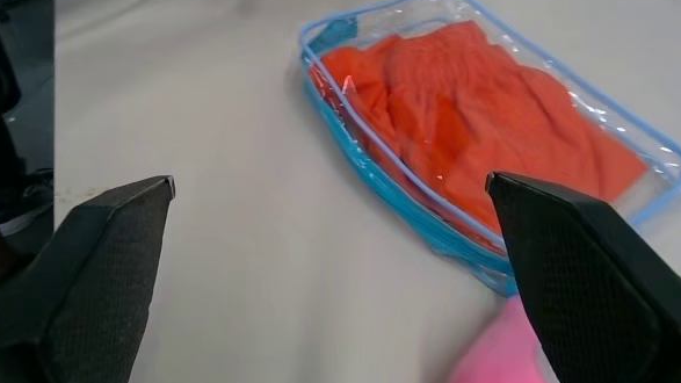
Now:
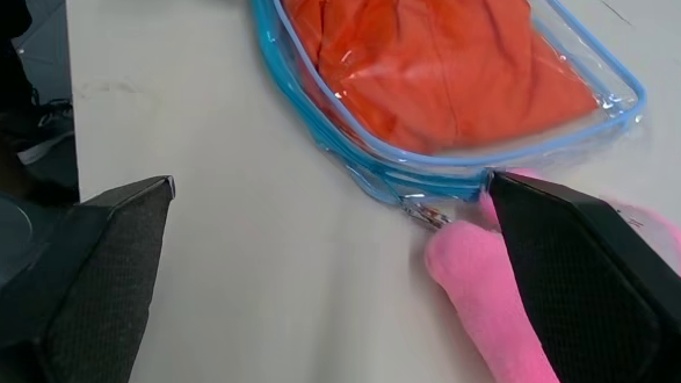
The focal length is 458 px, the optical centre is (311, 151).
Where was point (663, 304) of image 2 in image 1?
on the gripper
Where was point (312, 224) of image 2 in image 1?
[287, 332]
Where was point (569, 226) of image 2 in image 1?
on the gripper
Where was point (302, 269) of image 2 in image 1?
out of view
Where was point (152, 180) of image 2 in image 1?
on the gripper
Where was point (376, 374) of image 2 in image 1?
out of view
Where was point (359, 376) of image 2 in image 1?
out of view
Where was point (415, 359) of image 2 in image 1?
out of view
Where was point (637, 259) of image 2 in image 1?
on the gripper
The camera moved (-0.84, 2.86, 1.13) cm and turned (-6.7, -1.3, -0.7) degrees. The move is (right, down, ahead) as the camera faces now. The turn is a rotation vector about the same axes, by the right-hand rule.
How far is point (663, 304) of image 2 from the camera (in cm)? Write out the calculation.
In image 1: it moves with the camera, so can't triangulate
Depth by eye ~ 5.6 cm
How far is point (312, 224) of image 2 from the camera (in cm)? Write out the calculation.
In image 1: (287, 332)
Lens distortion: small
Corrected for the turn = (287, 332) rotated by (6.7, 1.3, 0.7) degrees = (296, 272)
Disparity in y = 272 - 224 = 48 px
Pixels from centre = 272 - 151 = 121 px
Depth = (focal length * move down - pixels from centre * move ahead) / disparity = (458 * 2.86 - 121 * 1.13) / 48 = (1309.88 - 136.73) / 48 = 1173.15 / 48 = 24.4 cm
